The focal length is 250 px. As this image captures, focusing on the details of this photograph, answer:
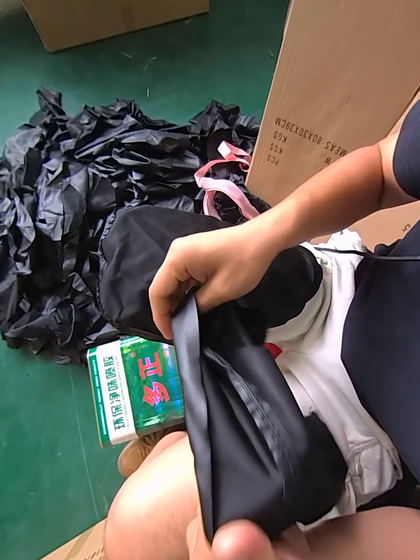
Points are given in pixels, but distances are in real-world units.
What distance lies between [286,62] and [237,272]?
59.5 centimetres

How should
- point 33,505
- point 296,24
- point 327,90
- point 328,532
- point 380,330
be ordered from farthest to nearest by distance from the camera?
1. point 33,505
2. point 327,90
3. point 296,24
4. point 380,330
5. point 328,532

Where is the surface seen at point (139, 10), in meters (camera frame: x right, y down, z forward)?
(-0.331, -1.269, 1.201)

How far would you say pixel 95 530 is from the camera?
0.672m

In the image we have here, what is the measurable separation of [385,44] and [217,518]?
71.3cm

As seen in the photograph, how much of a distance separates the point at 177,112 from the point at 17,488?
4.990ft

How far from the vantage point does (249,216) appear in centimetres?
82.9

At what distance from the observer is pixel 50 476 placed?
2.481 feet

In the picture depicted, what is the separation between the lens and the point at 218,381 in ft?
0.628

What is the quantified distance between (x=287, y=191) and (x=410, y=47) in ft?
1.270

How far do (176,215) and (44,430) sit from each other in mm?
840

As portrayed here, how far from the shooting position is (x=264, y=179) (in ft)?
2.648

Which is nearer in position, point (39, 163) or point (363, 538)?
point (363, 538)

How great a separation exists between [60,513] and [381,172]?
43.13 inches

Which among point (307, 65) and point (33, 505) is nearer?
point (307, 65)

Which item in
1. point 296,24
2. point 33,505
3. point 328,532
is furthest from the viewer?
point 33,505

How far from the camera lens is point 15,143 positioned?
0.908 meters

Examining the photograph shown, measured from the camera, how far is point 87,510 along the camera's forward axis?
28.54 inches

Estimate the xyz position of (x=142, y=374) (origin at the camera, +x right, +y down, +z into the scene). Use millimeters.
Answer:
(-168, 233, 631)

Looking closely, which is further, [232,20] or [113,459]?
[232,20]

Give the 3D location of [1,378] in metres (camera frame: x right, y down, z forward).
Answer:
(-0.671, 0.318, 0.821)

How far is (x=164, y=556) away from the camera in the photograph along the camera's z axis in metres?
0.281

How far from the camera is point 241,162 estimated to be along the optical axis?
0.930 m
